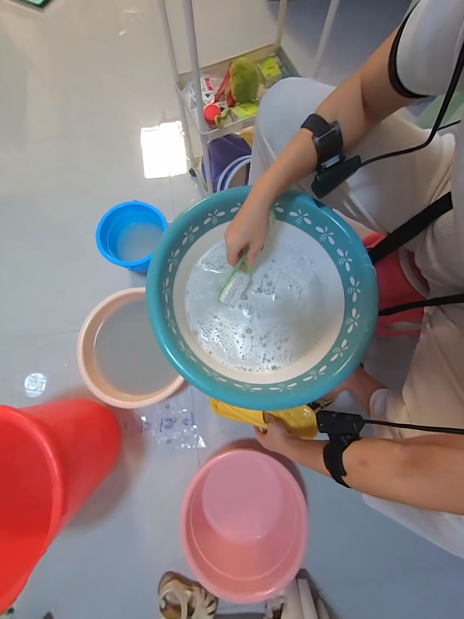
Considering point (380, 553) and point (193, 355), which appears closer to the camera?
point (193, 355)

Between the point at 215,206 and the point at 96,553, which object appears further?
the point at 96,553

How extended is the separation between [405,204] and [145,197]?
4.393 ft

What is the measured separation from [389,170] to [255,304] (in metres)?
0.328

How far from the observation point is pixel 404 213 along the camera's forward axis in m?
0.412

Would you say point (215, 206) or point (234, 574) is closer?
point (215, 206)

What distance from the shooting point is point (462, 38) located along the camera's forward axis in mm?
164

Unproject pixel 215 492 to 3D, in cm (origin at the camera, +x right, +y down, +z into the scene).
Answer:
(-4.7, 51.3, 60.9)

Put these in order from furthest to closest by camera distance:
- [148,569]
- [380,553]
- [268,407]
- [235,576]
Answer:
[148,569], [380,553], [235,576], [268,407]

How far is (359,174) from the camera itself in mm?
384

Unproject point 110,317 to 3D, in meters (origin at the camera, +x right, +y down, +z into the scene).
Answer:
(-0.351, 0.024, 0.626)

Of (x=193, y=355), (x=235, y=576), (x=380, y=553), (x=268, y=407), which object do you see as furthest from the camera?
(x=380, y=553)

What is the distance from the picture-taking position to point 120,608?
58.6cm

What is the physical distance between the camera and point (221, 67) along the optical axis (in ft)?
1.876

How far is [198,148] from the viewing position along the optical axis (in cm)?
75.4

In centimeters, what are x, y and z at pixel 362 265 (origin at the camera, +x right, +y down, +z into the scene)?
(22.1, -7.4, 36.7)

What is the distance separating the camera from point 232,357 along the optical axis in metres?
0.417

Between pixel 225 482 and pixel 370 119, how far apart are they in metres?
0.863

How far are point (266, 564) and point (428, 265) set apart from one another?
0.759 meters

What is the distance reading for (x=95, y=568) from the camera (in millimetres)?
646

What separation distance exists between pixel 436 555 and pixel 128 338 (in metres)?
1.038

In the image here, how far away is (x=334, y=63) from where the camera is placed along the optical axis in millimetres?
1206

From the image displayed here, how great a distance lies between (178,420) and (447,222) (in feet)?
2.496
